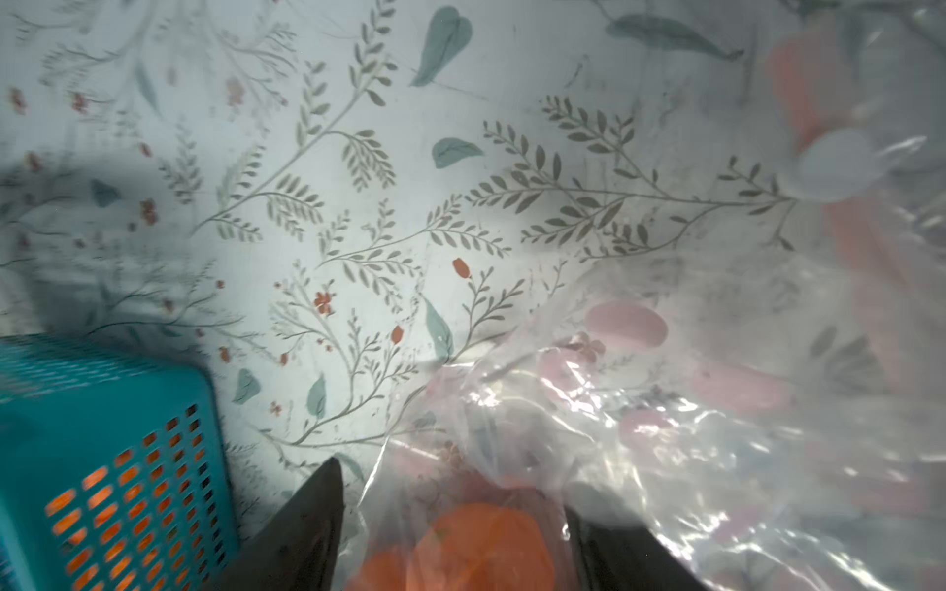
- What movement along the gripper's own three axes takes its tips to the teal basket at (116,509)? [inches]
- Left: 7.2 in, down: 3.5 in, forward: 1.7 in.
